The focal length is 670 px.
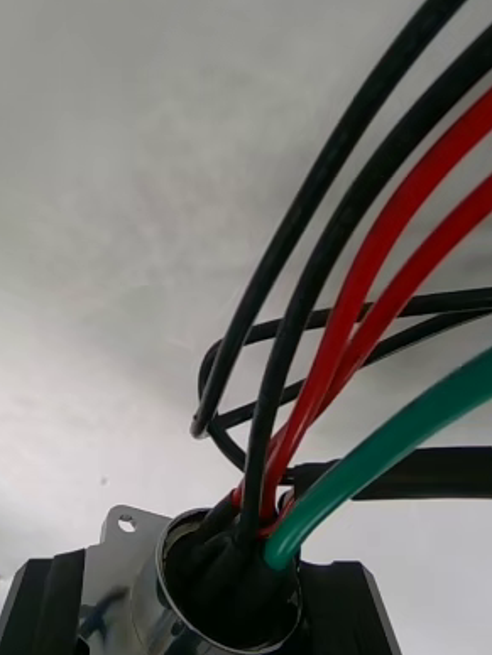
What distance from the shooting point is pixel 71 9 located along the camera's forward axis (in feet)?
0.26

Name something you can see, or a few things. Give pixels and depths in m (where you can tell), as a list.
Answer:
- harness (369, 303)
- wires (470, 135)
- round metal socket (210, 598): 0.091 m
- pale table (34, 85): 0.089 m

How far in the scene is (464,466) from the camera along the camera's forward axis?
0.274 ft

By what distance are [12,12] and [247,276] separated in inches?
1.93

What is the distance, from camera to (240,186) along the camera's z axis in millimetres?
89

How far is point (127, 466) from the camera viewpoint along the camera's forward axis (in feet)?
0.56

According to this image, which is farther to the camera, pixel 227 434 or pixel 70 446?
pixel 70 446

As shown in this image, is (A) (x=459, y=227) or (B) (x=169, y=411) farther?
(B) (x=169, y=411)

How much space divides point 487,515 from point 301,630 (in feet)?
0.16

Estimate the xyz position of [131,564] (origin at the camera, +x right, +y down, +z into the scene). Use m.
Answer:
(-0.018, 0.037, 0.106)

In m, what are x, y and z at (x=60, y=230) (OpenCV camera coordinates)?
(-0.032, -0.017, 0.111)

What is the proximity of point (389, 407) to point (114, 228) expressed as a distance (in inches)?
2.19

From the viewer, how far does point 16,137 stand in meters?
0.10

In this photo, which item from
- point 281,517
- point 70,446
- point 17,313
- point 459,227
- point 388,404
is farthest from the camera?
point 70,446

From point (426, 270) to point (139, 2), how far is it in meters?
0.04

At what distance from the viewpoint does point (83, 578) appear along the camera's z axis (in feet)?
0.31

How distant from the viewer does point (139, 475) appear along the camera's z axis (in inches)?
6.80

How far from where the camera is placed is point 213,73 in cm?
7.7
